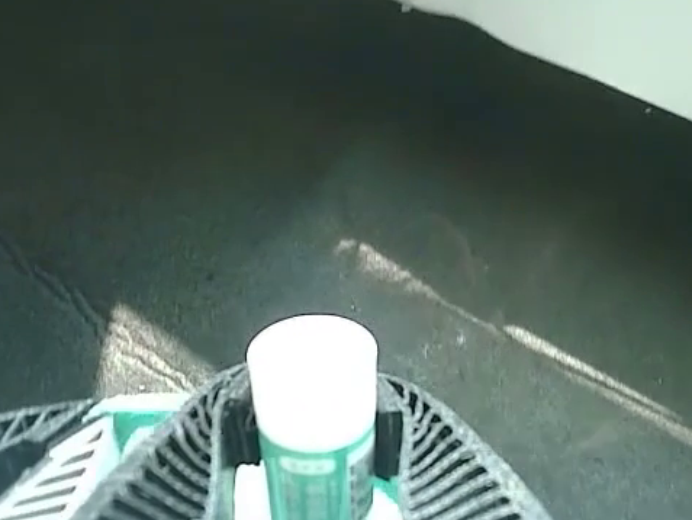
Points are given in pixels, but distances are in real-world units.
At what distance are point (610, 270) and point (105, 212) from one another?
12.17 inches

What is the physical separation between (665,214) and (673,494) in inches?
6.24

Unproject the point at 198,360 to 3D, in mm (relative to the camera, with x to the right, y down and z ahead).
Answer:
(-82, 56, 364)

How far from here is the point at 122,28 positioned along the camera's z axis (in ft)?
1.68

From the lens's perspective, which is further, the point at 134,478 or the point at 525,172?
the point at 525,172

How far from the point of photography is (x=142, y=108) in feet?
1.53

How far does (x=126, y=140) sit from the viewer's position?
17.87 inches

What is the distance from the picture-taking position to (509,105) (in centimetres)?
42.8

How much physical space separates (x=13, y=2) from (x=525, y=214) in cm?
44.1

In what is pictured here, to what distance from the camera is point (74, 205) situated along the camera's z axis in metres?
0.43

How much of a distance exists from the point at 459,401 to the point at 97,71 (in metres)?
0.35

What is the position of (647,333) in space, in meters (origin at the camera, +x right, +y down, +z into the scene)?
(0.159, 0.039, 0.342)

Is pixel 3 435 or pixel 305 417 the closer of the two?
pixel 305 417

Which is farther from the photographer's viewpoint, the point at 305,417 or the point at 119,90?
the point at 119,90

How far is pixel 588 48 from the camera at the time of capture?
41.7 centimetres

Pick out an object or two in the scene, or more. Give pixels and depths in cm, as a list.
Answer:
- green glue stick [312, 498]: 11.9 cm

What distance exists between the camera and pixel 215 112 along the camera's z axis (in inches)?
17.98

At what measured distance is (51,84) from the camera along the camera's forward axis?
0.49 m
